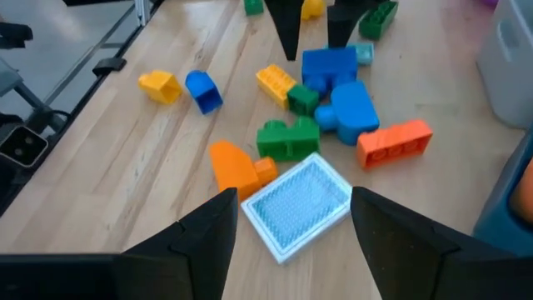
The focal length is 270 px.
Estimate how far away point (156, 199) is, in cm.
29.3
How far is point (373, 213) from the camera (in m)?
0.09
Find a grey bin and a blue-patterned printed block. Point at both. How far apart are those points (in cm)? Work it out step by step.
Grey bin: pixel (505, 53), depth ≈ 25.3 cm
Blue-patterned printed block: pixel (301, 205), depth ≈ 24.0 cm
Offset in the image plane ≈ 24.1 cm
Depth offset = 25.3 - 24.0 = 1.3 cm
Distance = √(offset in the image plane² + depth offset²) = √(24.1² + 1.3²) = 24.1 cm
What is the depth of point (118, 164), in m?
0.33
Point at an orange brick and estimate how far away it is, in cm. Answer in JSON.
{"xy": [391, 144], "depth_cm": 24.3}
